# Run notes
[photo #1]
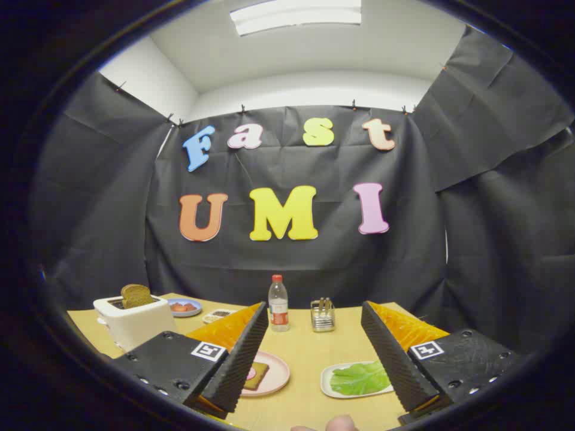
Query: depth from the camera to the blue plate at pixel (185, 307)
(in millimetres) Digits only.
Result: 665
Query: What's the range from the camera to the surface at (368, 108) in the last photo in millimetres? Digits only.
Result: 1094
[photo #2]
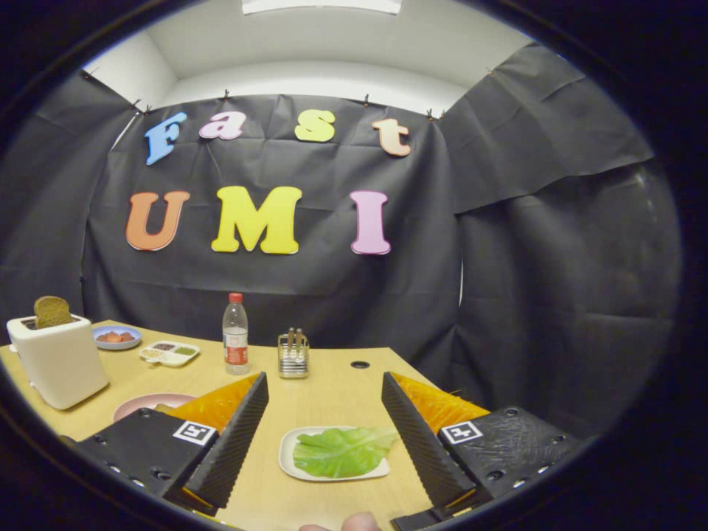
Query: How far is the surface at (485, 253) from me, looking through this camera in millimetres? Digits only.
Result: 865
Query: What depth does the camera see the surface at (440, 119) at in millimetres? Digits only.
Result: 1058
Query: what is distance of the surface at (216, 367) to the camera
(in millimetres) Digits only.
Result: 487
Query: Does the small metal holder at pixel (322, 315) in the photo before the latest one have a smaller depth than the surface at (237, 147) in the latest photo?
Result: Yes.
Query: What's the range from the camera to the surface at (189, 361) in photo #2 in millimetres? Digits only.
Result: 473
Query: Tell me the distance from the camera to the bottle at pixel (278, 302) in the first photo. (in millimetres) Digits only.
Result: 552
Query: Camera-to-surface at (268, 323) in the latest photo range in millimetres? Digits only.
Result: 868
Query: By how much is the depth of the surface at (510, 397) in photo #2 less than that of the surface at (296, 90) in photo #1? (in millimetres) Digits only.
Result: 727
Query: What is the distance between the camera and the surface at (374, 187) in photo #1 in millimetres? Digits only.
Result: 974
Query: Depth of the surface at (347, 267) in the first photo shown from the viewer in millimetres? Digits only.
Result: 915
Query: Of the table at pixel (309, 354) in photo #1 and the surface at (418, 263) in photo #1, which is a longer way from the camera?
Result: surface at (418, 263) in photo #1
